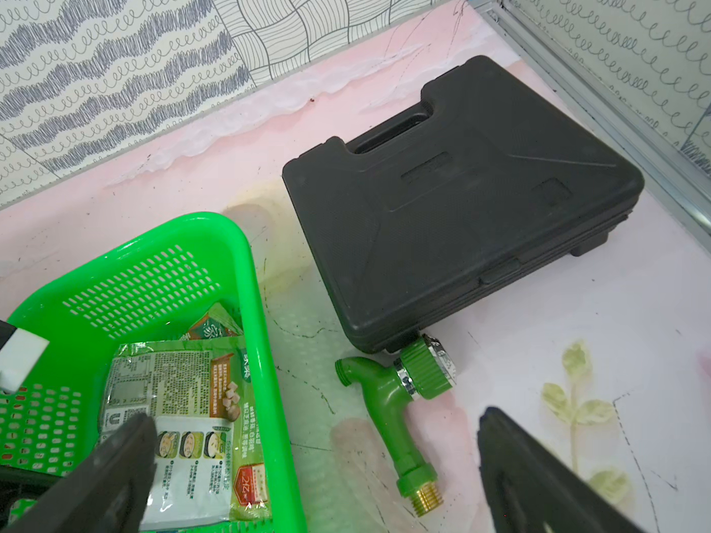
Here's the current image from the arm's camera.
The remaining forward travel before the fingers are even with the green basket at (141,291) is 0.213 m.
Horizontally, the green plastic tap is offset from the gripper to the right.
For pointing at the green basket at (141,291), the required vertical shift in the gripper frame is down.
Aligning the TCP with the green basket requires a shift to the left.
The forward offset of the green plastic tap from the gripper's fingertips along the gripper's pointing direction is 0.111 m.
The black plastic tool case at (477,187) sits 0.228 m from the gripper's fingertips.
